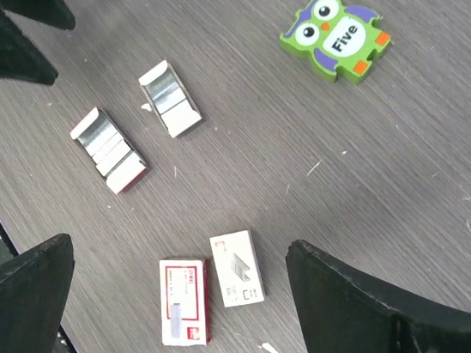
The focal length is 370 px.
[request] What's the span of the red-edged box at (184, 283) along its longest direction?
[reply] 0.07 m
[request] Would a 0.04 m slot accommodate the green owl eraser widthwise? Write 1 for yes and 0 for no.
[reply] 0
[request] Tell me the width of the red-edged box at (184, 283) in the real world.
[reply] 0.04 m
